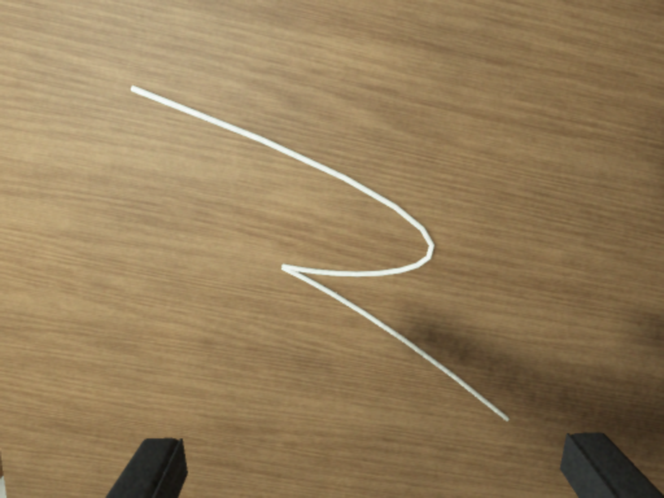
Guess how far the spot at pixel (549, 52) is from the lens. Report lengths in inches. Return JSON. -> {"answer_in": 8.0}
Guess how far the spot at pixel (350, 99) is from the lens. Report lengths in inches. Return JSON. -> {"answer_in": 8.3}
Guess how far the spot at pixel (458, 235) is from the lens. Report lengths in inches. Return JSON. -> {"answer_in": 9.4}
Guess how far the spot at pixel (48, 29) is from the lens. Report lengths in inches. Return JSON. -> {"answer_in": 7.9}
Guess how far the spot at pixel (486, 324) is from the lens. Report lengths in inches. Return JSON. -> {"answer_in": 10.3}
